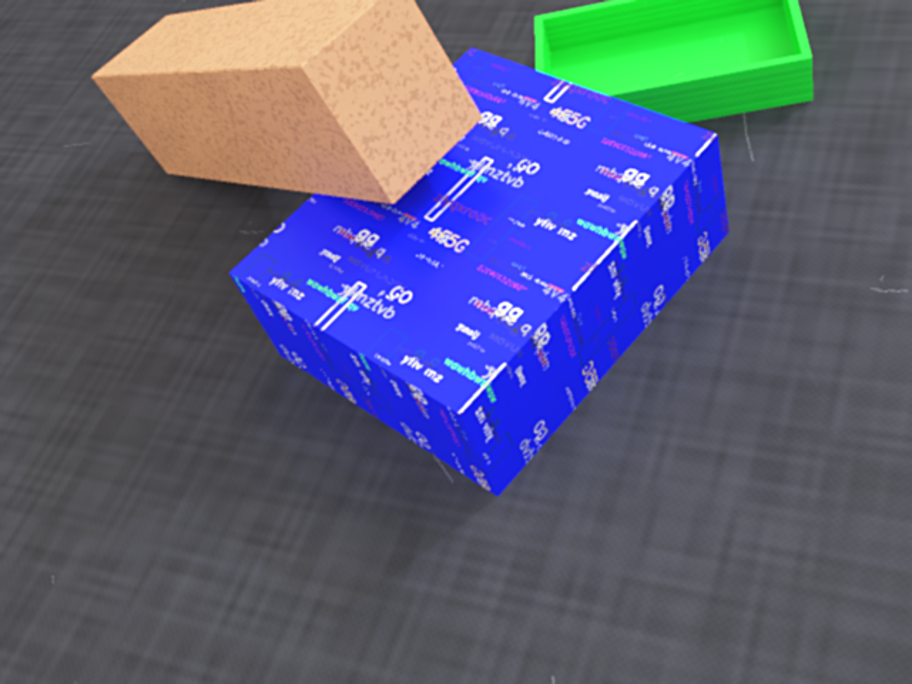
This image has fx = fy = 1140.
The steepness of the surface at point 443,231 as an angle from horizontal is 0°.
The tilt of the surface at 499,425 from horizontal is 90°.
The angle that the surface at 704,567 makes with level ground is 0°.
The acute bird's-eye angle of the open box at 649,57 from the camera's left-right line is 2°.
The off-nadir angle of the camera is 41°.
